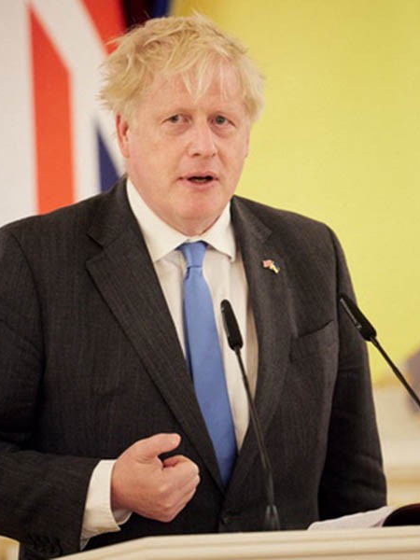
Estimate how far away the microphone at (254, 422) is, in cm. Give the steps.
Edge pixels: (225, 299), (275, 530)
Real span parallel to the image plane ≈ 28.3 cm
Span in the image = √((275 - 225)² + (530 - 299)²) = 236 px
Focal length ≈ 3640 px
Distance = focal length · real span / span in the image = 3640 · 28.3 / 236 = 436.5 cm
